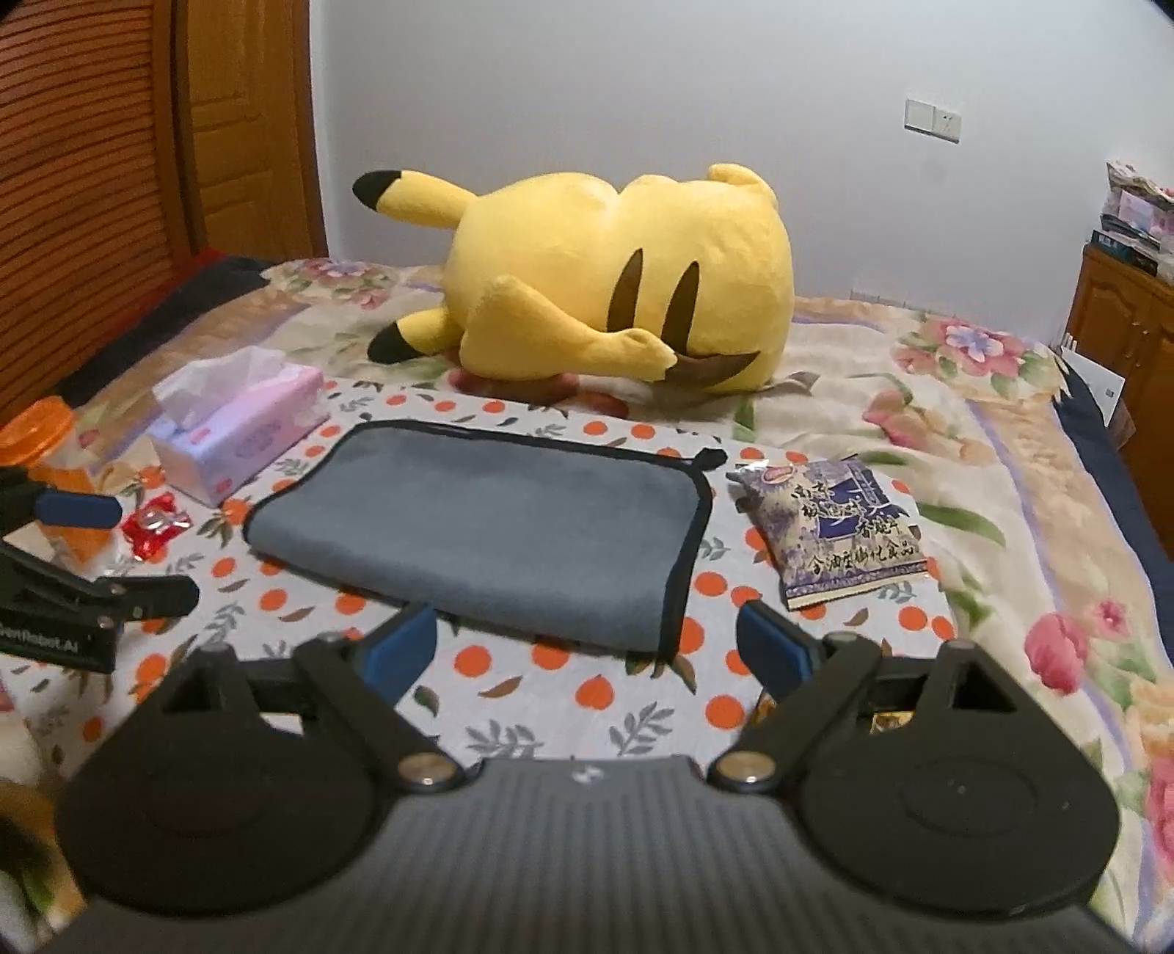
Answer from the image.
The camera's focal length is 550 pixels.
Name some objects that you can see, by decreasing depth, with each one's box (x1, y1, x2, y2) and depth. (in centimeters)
wooden door: [180, 0, 325, 261]; 129.8 cm
white wall switch: [905, 99, 936, 134]; 102.7 cm
white wall switch: [932, 107, 961, 143]; 101.2 cm
yellow Pikachu plush toy: [353, 164, 794, 393]; 49.6 cm
pink tissue pack: [147, 363, 329, 506]; 35.7 cm
red wrapped candy: [120, 492, 192, 561]; 34.3 cm
gray fabric mat: [244, 420, 725, 658]; 34.0 cm

